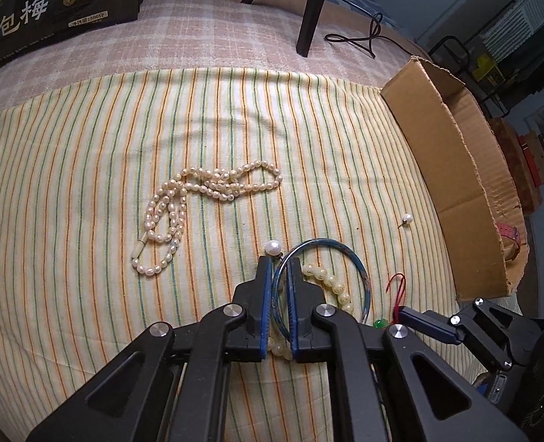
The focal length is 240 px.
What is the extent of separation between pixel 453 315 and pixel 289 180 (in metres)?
0.158

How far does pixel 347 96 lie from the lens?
0.189m

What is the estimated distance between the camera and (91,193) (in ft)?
0.347

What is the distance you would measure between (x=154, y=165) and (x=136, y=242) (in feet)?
0.149

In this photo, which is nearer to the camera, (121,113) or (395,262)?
(121,113)

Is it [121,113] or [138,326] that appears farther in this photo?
[121,113]

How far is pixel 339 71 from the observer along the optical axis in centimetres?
21.0

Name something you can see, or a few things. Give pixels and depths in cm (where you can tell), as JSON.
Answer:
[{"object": "pearl necklace", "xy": [183, 200]}, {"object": "loose pearl", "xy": [272, 247], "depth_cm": 13.0}, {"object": "blue bangle", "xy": [360, 269]}]

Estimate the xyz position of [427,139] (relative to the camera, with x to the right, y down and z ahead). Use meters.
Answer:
(0.149, -0.076, 0.180)

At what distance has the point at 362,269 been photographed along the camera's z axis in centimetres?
14.7

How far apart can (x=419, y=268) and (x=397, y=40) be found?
0.469 metres

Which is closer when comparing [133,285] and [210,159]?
[133,285]

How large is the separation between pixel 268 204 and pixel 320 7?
0.222m

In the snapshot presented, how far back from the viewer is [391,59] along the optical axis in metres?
0.277

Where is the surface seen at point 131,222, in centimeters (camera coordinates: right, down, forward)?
(-7.6, 0.2, 11.2)

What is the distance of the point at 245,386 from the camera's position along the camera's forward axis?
10.7 centimetres

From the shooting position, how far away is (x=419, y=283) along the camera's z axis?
163mm

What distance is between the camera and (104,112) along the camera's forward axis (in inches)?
4.63
